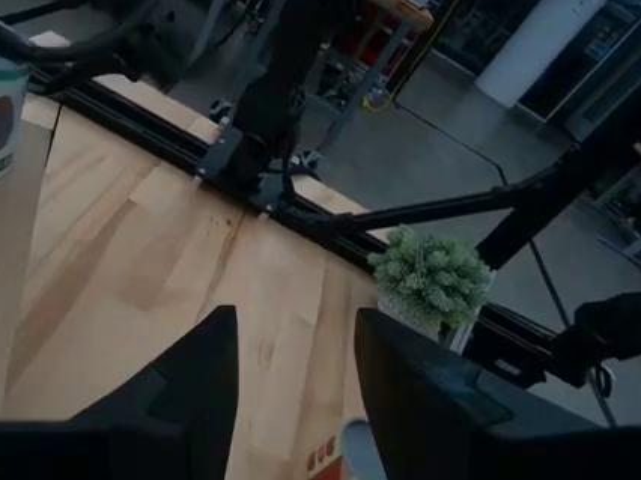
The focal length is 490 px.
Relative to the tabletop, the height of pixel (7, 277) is 14.7 cm.
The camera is 38.5 cm above the tabletop.
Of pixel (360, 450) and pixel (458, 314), pixel (360, 450) is lower.
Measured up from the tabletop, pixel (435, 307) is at 8.2 cm.
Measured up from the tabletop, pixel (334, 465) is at 4.2 cm.
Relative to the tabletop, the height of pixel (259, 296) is 0.0 cm.
